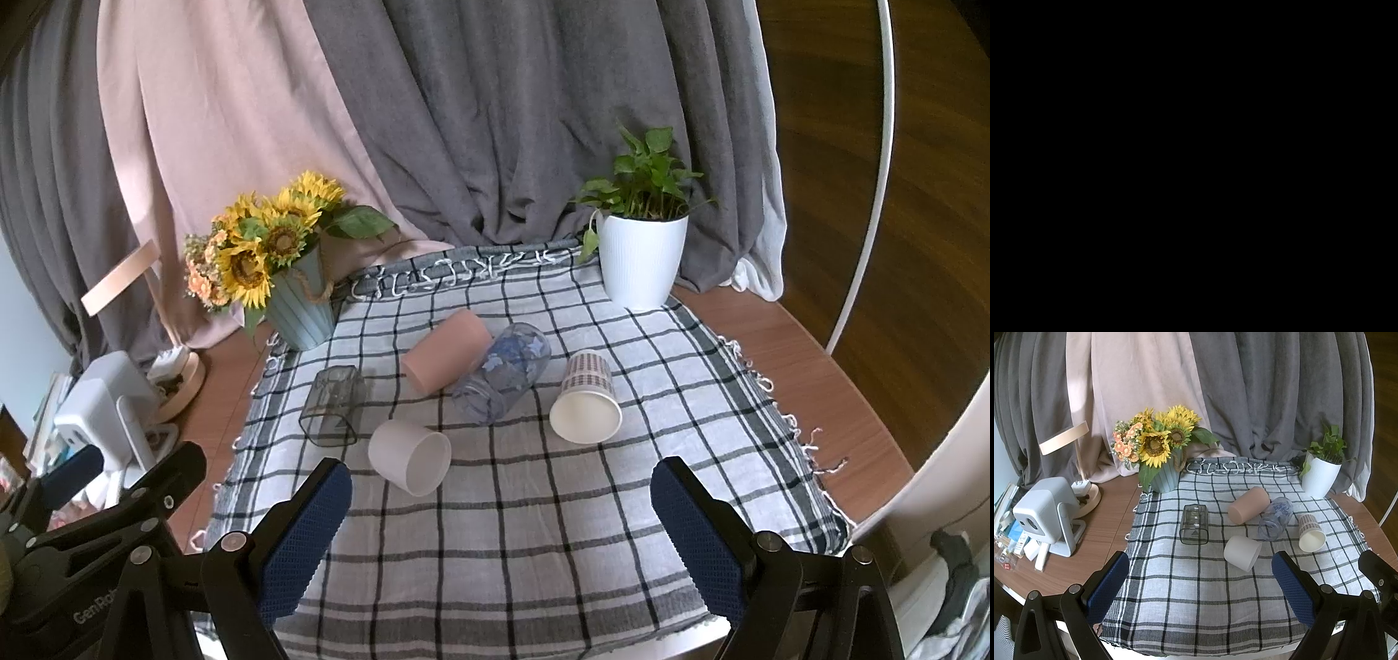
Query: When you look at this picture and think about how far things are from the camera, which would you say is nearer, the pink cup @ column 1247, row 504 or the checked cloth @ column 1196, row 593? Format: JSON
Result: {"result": "checked cloth"}
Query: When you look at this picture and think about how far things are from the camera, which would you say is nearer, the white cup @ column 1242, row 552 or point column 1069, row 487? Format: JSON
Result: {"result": "white cup @ column 1242, row 552"}
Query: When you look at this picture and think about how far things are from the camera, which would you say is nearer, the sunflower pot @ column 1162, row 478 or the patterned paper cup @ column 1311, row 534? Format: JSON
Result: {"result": "patterned paper cup"}
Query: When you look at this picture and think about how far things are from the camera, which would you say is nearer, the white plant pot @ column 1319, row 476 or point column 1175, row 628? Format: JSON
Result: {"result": "point column 1175, row 628"}
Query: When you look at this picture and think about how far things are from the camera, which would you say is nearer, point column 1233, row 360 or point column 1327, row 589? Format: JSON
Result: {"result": "point column 1327, row 589"}
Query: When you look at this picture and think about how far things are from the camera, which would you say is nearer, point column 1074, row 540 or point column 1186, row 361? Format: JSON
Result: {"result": "point column 1074, row 540"}
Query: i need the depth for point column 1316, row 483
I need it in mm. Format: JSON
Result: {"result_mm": 501}
